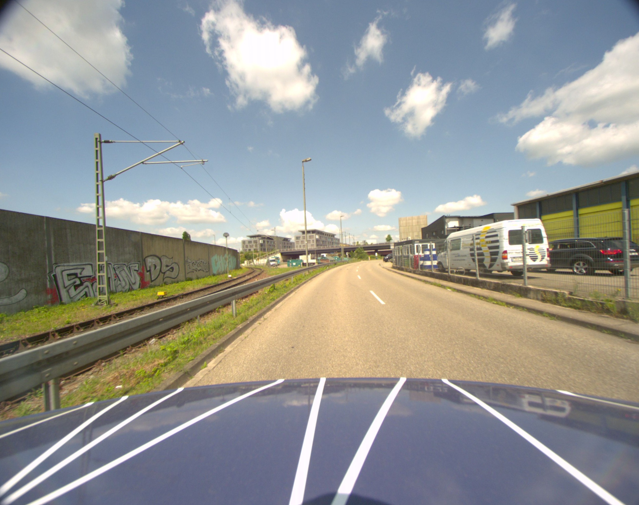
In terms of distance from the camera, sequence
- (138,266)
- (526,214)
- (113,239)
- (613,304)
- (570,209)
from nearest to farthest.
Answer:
(613,304) < (113,239) < (138,266) < (570,209) < (526,214)

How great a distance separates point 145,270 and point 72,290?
5395mm

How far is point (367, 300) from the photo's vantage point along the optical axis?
8.97 m

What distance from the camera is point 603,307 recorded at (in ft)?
16.7

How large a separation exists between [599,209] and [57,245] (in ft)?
117

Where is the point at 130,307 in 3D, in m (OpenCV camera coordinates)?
(-8.71, 2.52, 11.02)

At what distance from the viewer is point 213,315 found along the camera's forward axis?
193 inches

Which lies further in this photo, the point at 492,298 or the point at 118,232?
the point at 118,232

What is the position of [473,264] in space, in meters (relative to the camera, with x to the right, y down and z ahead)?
(7.80, 0.62, 11.82)

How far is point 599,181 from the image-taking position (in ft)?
60.2

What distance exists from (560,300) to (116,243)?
2043cm

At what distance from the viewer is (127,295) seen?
14.0 meters

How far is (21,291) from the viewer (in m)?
9.60

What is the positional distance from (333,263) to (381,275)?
17.9 m

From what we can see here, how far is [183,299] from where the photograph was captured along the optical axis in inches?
488

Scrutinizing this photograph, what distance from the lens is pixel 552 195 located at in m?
21.7

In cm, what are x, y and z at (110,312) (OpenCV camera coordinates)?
(-860, 247, 986)

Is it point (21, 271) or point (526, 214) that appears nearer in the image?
point (21, 271)

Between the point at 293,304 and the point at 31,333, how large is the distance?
790 cm

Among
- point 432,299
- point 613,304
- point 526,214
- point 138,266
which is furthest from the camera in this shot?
point 526,214

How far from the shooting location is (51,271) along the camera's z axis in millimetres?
10699

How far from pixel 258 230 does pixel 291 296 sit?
34.0 m
